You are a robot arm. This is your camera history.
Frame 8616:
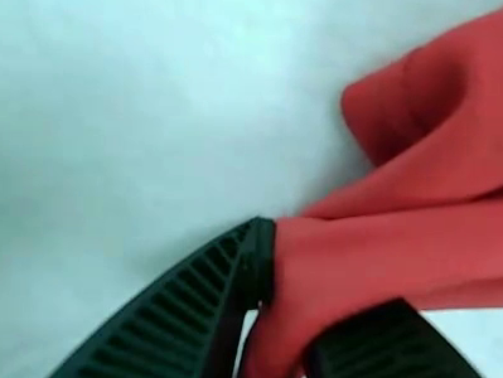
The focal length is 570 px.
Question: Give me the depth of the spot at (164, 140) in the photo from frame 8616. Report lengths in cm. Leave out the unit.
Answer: 12.0

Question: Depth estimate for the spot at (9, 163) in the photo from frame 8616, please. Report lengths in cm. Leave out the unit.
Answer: 12.5

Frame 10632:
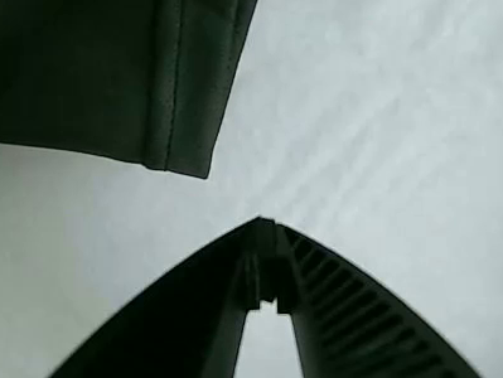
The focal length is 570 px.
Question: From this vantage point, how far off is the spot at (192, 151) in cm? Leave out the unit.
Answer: 15.5

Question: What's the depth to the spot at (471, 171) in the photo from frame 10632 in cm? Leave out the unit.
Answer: 16.8

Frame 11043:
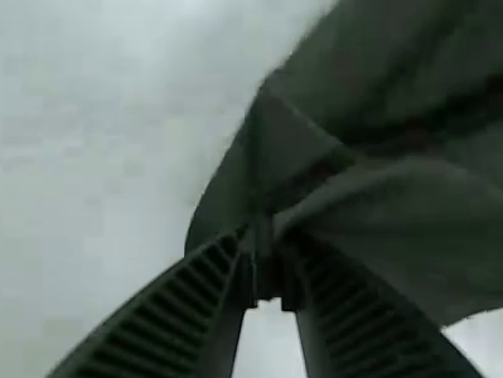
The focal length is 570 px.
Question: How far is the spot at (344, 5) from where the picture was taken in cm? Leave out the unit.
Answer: 15.6

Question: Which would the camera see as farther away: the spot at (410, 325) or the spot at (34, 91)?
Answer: spot at (34, 91)

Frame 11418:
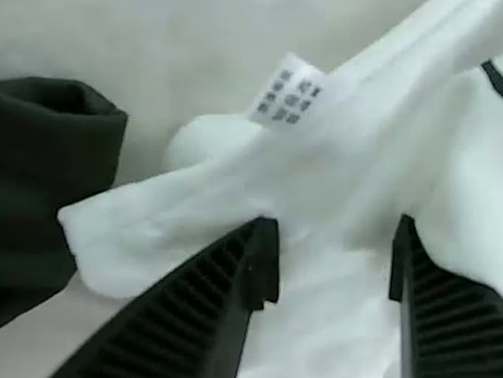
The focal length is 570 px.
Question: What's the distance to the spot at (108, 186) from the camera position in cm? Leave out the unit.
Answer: 12.6

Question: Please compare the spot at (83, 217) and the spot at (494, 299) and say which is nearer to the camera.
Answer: spot at (494, 299)

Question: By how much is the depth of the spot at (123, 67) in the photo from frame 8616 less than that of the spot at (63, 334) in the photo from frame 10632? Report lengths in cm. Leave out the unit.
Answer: 10.3

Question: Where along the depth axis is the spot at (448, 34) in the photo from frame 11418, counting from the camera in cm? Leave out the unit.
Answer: 11.9

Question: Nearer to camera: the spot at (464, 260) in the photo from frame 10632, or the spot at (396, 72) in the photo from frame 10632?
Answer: spot at (396, 72) in the photo from frame 10632

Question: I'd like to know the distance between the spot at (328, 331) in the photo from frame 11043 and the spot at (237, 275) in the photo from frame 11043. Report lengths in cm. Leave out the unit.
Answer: 2.6

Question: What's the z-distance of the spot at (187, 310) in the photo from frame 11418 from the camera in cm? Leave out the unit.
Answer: 11.1

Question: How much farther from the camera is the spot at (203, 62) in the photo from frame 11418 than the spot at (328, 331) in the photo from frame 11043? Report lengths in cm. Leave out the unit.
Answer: 2.3

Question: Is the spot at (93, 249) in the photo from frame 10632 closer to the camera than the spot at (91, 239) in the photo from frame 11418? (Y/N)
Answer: N

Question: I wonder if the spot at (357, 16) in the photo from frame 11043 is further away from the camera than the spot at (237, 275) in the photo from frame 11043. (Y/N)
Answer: Y

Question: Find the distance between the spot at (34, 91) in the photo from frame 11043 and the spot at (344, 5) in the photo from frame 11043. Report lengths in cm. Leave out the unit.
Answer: 10.4

